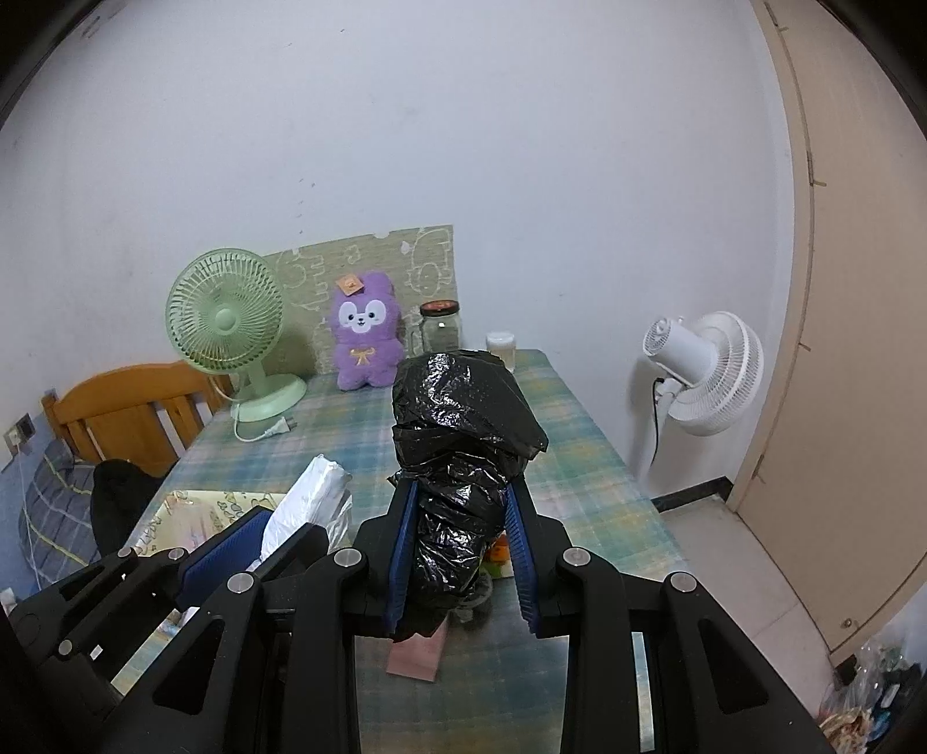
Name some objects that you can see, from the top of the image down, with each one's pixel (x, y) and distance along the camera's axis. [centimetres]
green electric fan: [224, 311], 46.8 cm
glass jar: [440, 325], 63.0 cm
purple plush toy: [368, 349], 64.4 cm
white wall fan: [714, 365], 61.9 cm
pink paper: [418, 657], 23.9 cm

